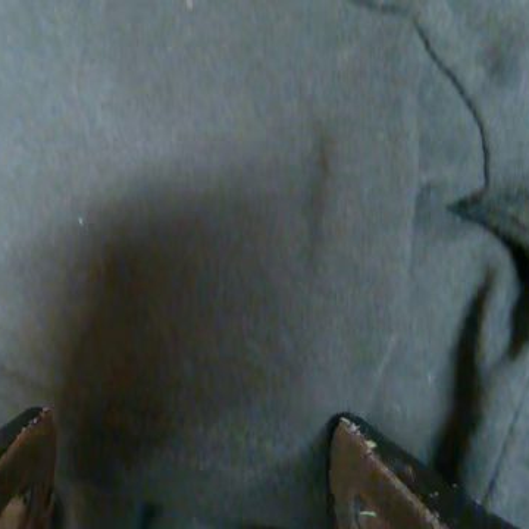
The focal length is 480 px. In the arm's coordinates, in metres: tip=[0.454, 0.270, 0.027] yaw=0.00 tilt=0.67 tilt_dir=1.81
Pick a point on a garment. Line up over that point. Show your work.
Garment: at (291, 212)
Spot straight below the gripper: (192, 434)
Gap right in the image ≈ 0.021 m
Gap up in the image ≈ 0.045 m
Image right, in the arm's axes = (cos(yaw), sin(yaw)) = (cos(0.00), sin(0.00)) = (1.000, 0.000)
Image up, in the arm's axes = (-sin(yaw), cos(yaw)) = (0.000, 1.000)
Move = gap right × image right + gap up × image up = 0.021 × (1.000, 0.000) + 0.045 × (0.000, 1.000) = (0.021, 0.045) m
New position = tip + move = (0.454, 0.270) + (0.021, 0.045) = (0.475, 0.315) m
Length of the move = √(0.021² + 0.045²) = 0.050 m
Lined up to begin with (within 0.02 m)? 0.050 ≥ 0.02, so no
